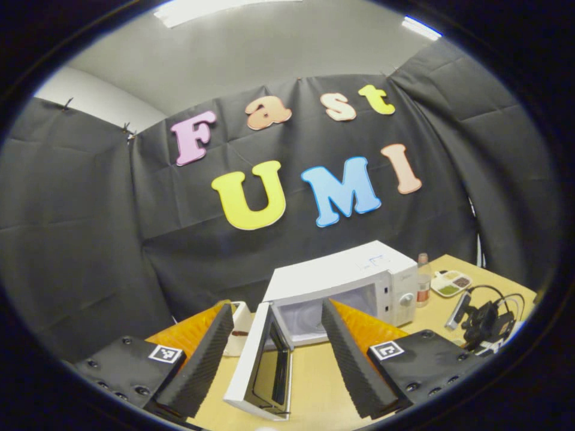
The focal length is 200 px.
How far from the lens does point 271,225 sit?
3.097ft

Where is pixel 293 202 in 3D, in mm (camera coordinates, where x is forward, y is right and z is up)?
(962, 32, 77)

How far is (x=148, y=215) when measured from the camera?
0.851 meters

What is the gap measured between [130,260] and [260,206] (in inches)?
29.90

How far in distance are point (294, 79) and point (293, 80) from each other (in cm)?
1.6

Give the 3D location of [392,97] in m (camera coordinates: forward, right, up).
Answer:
(1.012, 0.807, 1.001)

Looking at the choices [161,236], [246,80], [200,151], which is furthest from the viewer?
[246,80]

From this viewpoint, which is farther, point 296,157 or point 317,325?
point 296,157

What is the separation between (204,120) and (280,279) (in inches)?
44.87

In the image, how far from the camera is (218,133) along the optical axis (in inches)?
39.46

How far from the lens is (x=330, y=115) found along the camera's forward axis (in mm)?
1004

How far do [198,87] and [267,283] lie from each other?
2.393 m

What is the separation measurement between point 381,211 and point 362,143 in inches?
17.85

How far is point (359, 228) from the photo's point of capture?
0.963m

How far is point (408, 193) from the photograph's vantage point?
952mm

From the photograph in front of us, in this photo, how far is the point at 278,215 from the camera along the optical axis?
3.107ft

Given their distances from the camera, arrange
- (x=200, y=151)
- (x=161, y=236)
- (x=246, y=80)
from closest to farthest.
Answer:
(x=161, y=236) < (x=200, y=151) < (x=246, y=80)

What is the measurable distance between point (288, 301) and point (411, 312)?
41.0cm

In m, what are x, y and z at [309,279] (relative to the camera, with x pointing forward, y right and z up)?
(0.571, 0.071, -0.227)

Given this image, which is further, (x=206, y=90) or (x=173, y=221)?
(x=206, y=90)

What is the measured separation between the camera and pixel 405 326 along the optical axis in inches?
18.10

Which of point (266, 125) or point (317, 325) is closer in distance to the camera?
point (317, 325)

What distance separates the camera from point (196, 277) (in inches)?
34.28
